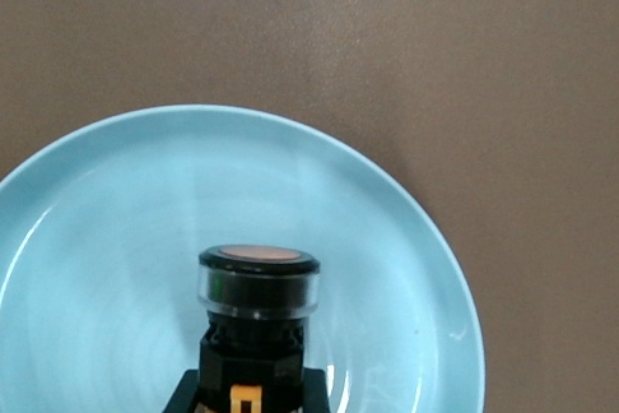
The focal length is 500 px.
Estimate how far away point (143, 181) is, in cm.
16.5
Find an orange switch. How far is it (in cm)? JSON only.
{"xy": [257, 287], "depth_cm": 12.8}
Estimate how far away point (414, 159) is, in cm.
17.1
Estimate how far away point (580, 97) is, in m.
0.17
